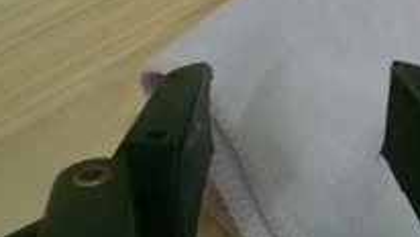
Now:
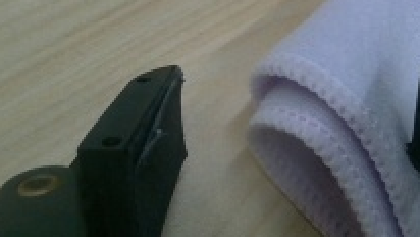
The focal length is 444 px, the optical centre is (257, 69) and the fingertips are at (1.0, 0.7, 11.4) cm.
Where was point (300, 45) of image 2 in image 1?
[176, 47]
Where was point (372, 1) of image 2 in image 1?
[247, 8]
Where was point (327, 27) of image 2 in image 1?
[201, 31]
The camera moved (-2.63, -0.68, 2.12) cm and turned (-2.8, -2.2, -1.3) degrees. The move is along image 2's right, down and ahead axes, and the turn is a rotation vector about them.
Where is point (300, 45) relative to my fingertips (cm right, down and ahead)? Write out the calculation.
In image 1: (176, 47)
Lens distortion: small
With the camera's turn undone = (176, 47) rotated by (2.8, 2.2, 1.3) degrees = (194, 24)
Disparity in x = 194 - 300 = -106 px
Pixels from centre = 194 - 257 = -63 px
Depth = (focal length * move right - pixels from centre * move ahead) / disparity = (444 * (-2.63) - (-63) * 2.12) / (-106) = (-1167.72 - (-133.56)) / (-106) = -1034.16 / (-106) = 9.8 cm
Right of the camera = (x - centre x) * depth / focal length = (300 - 257) * 9.8 / 444 = 0.9 cm
Down from the camera = (y - centre y) * depth / focal length = (45 - 69) * 9.8 / 444 = -0.5 cm
From the fingertips = (right, down, depth) - fingertips = (0.9, -0.5, 9.8) - (1.0, 0.7, 11.4) = (-0.1, -1.2, -1.6) cm
Between the fingers? maybe
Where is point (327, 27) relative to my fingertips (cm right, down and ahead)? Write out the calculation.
In image 1: (201, 31)
Lens distortion: small
With the camera's turn undone = (201, 31) rotated by (2.8, 2.2, 1.3) degrees = (219, 8)
Disparity in x = 219 - 327 = -108 px
Pixels from centre = 219 - 257 = -38 px
Depth = (focal length * move right - pixels from centre * move ahead) / disparity = (444 * (-2.63) - (-38) * 2.12) / (-108) = (-1167.72 - (-80.56)) / (-108) = -1087.16 / (-108) = 10.1 cm
Right of the camera = (x - centre x) * depth / focal length = (327 - 257) * 10.1 / 444 = 1.6 cm
Down from the camera = (y - centre y) * depth / focal length = (27 - 69) * 10.1 / 444 = -1.0 cm
From the fingertips = (right, down, depth) - fingertips = (1.6, -1.0, 10.1) - (1.0, 0.7, 11.4) = (0.6, -1.7, -1.3) cm
Between the fingers? no
